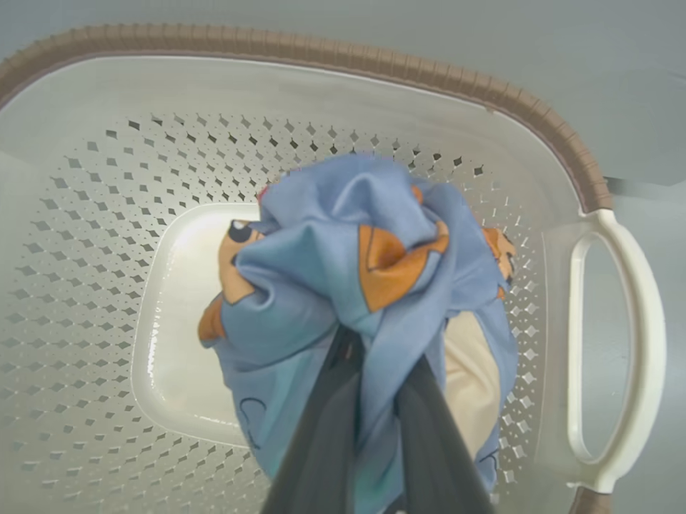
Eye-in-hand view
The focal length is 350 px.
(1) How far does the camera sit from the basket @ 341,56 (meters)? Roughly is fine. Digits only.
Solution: 0.16
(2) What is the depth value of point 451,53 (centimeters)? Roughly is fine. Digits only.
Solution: 21
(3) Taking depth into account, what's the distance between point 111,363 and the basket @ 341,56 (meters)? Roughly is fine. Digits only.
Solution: 0.24
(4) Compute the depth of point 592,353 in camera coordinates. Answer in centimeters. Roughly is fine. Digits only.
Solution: 31
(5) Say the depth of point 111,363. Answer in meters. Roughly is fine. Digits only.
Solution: 0.24
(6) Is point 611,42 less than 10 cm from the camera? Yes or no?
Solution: no
